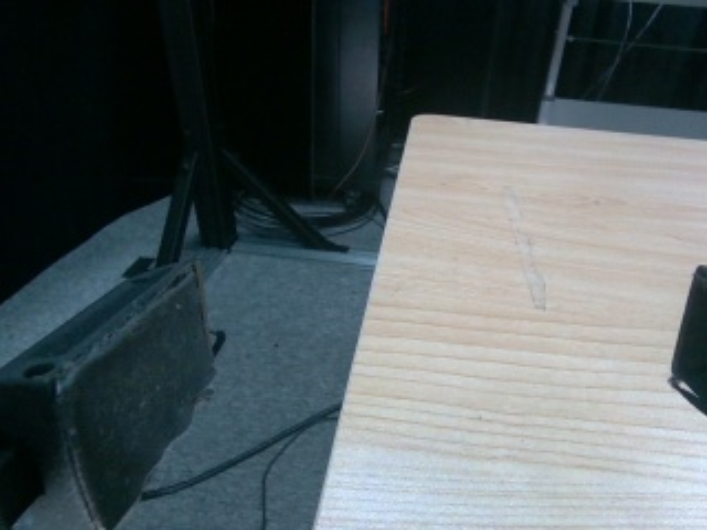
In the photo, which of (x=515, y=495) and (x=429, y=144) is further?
(x=429, y=144)

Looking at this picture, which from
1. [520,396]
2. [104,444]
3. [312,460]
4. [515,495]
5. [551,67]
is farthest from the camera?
[551,67]

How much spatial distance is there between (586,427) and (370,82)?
140.7 cm

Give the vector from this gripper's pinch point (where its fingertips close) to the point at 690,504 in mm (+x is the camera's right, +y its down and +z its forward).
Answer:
(82, 67, 25)

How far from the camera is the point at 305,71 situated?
143.0cm

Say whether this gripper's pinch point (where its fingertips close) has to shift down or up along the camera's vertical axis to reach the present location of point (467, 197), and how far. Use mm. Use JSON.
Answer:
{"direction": "up", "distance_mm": 53}

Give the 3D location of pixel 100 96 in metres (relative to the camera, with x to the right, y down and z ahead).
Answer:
(-0.665, -0.449, 1.322)

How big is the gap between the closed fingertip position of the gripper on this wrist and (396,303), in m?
0.109

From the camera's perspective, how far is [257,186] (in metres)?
1.294

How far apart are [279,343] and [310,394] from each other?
6.89 inches

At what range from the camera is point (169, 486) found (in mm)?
838

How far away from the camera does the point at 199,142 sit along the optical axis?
3.831 feet

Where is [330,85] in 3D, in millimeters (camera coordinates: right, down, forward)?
(-66, -544, 1450)

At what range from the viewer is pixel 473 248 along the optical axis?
26.4cm

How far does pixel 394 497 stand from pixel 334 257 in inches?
52.18

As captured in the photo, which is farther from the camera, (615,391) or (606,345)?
(606,345)

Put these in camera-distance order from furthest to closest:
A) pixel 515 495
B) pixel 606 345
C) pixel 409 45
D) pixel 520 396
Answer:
pixel 409 45
pixel 606 345
pixel 520 396
pixel 515 495

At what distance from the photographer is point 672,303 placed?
221 mm

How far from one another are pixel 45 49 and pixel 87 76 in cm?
12.1

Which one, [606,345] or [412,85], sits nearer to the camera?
[606,345]

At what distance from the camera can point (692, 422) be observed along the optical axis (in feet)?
0.527

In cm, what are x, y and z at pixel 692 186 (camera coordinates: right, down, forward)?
(26.9, -6.2, 35.5)

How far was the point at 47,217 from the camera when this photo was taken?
1261 mm

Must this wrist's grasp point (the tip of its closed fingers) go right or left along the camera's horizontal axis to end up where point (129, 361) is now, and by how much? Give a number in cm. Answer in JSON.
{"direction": "left", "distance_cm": 5.2}

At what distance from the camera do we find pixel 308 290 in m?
1.319

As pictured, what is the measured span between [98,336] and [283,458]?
0.897 metres

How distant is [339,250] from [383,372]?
1267 millimetres
